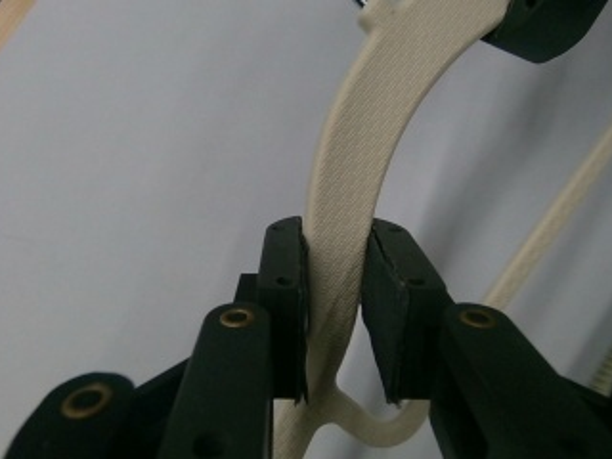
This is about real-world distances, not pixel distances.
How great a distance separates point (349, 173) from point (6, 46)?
0.331 meters

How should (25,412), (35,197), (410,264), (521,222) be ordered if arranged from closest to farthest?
1. (410,264)
2. (521,222)
3. (25,412)
4. (35,197)

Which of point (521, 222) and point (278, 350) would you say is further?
point (521, 222)

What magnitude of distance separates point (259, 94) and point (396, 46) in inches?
5.45

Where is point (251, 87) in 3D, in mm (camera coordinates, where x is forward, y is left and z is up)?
(213, 28, 74)

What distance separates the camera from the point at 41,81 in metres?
0.265

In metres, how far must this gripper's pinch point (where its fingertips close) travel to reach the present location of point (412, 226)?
0.060

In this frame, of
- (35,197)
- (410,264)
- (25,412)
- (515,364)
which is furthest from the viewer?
(35,197)

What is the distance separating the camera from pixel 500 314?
7.0 cm

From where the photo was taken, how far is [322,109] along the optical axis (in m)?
0.195

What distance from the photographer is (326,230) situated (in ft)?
0.286

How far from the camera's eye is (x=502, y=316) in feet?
0.228

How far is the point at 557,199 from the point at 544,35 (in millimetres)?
78

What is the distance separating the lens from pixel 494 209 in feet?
0.512

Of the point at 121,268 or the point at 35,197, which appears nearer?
the point at 121,268

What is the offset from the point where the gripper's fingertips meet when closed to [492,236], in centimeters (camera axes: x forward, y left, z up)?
(3.9, -6.2, 0.5)

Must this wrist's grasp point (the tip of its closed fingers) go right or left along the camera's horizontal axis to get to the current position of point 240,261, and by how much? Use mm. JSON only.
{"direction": "left", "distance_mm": 34}

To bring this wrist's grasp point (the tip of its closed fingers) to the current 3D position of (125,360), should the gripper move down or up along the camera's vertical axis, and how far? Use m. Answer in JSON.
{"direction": "down", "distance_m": 0.048}

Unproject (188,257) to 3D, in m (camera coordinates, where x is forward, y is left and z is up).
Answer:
(0.183, 0.053, -0.012)

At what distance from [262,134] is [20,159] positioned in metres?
0.157

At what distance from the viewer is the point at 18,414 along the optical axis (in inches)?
6.94

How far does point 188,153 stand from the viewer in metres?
0.207

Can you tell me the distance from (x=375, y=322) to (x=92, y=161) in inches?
7.79

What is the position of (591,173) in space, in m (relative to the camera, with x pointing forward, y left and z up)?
(0.151, -0.102, 0.020)

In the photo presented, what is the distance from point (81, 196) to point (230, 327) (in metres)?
0.187

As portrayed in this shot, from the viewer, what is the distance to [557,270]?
14.3cm

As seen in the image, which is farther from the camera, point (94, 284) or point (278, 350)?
point (94, 284)
